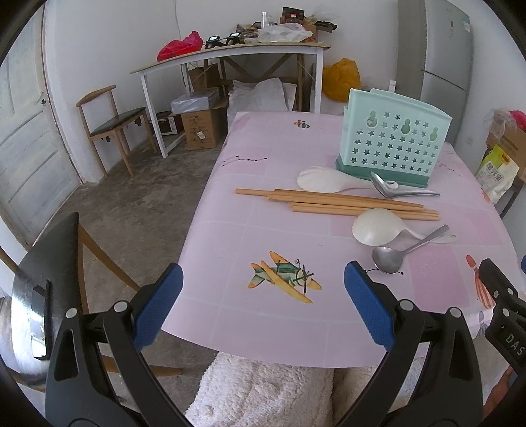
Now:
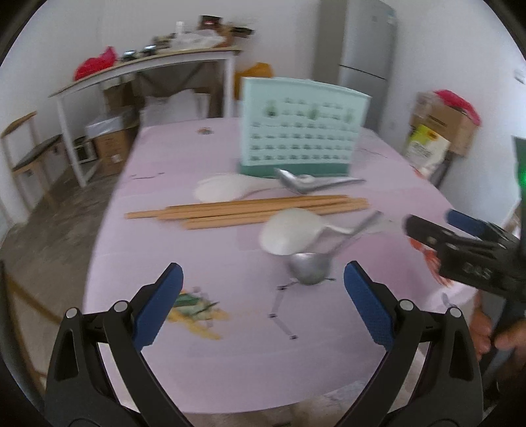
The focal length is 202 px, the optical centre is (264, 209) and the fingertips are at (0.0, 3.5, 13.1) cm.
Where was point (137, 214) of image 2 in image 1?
[246, 191]
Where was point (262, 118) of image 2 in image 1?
[363, 126]
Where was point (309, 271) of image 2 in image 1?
[387, 262]
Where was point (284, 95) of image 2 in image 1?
[383, 109]
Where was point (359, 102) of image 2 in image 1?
[443, 123]
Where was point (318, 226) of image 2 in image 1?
[398, 227]
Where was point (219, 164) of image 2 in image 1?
[315, 157]
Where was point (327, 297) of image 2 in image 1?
[395, 285]
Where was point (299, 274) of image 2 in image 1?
[380, 263]
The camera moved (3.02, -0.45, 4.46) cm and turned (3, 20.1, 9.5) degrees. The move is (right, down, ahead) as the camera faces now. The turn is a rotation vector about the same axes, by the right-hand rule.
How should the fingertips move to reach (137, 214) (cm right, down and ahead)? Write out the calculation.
Match in image 1: (246, 191)
Lens distortion: too large to triangulate
Depth ≈ 21.4 cm
Right of the camera ≈ -15.6 cm
Down from the camera ≈ 0.7 cm
From the fingertips = (right, down, depth) − fingertips = (-15.6, 0.7, 21.4) − (0.0, 3.5, 13.1) = (-15.6, -2.8, 8.3) cm
Between the fingers? no
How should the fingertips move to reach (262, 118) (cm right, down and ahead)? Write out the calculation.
Match in image 1: (363, 126)
Lens distortion: too large to triangulate
Depth ≈ 23.9 cm
Right of the camera ≈ -0.2 cm
Down from the camera ≈ -11.5 cm
From the fingertips = (right, down, depth) − fingertips = (-0.2, -11.5, 23.9) − (0.0, 3.5, 13.1) = (-0.2, -15.0, 10.8) cm
Between the fingers? no
